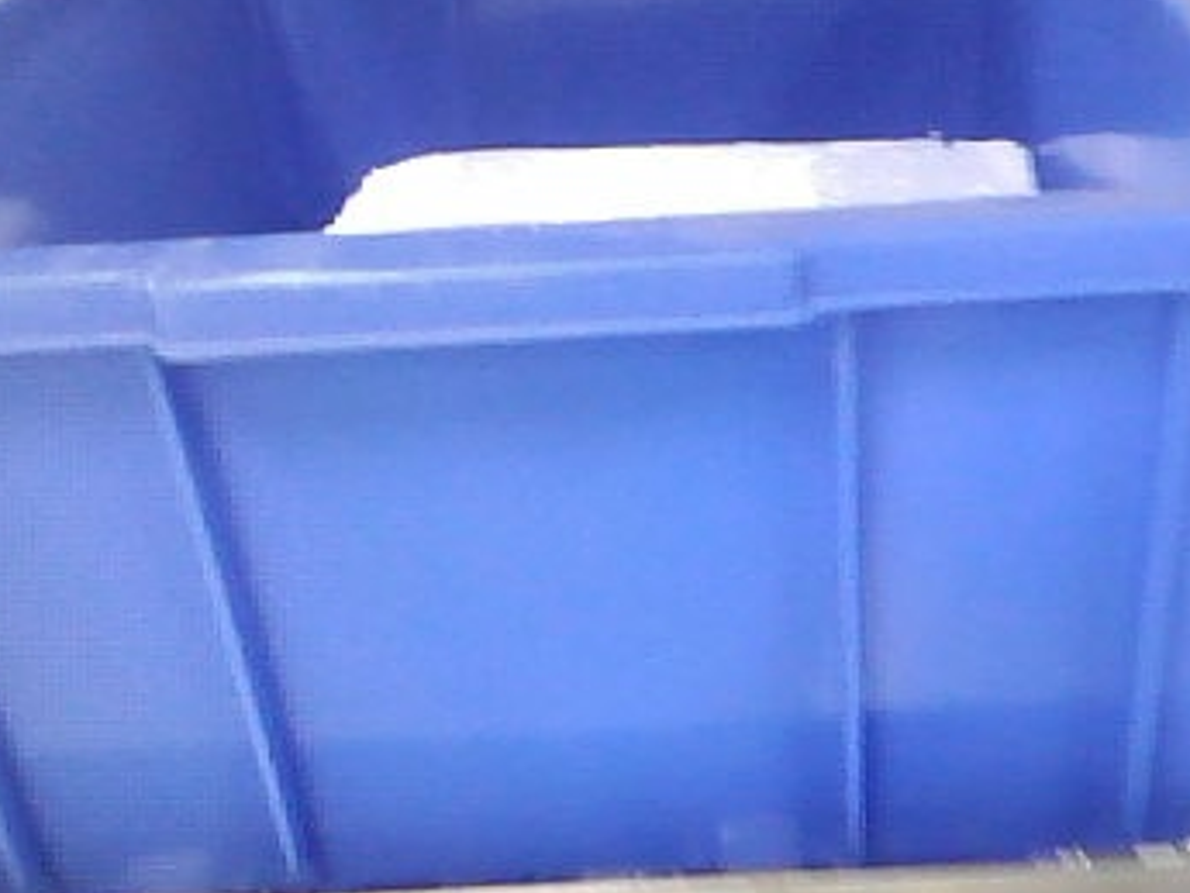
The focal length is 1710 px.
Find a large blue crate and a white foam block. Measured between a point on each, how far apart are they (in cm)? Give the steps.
Large blue crate: at (250, 553), depth: about 37.1 cm
White foam block: at (715, 177), depth: about 59.1 cm
Difference across the image: about 17.9 cm
Depth difference = 59.1 - 37.1 = 22.0 cm
Straight-line distance = sqrt(difference across the image^2 + depth difference^2) = sqrt(17.9^2 + 22.0^2) = 28.4 cm
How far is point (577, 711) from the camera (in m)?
0.399
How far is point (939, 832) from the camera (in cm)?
42.1
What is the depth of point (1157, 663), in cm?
38.5
